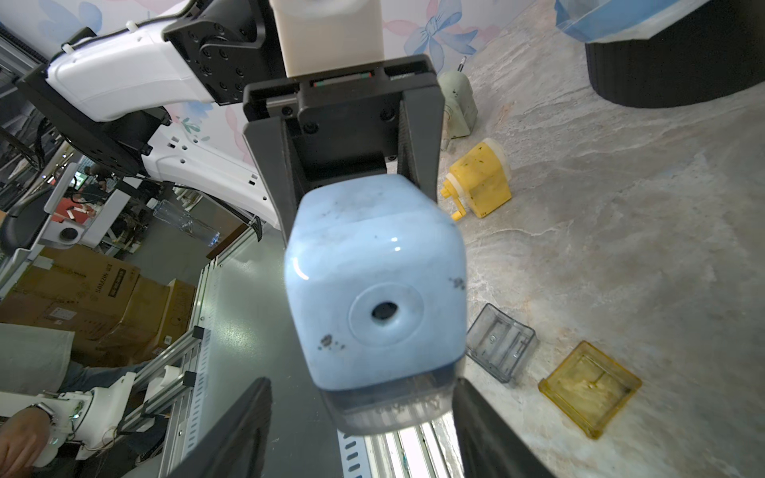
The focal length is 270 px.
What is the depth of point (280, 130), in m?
0.124
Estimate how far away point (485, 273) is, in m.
0.348
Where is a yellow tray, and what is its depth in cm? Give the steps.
Location: (591, 385)
Opposite edges: (566, 413), (614, 361)
Size in the image = √((614 - 566)² + (413 - 361)²) = 71 px
True size ≈ 6.2 cm
Depth = focal length · true size / size in the image = 270 · 6.2 / 71 = 23.6 cm
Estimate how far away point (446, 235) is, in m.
0.069
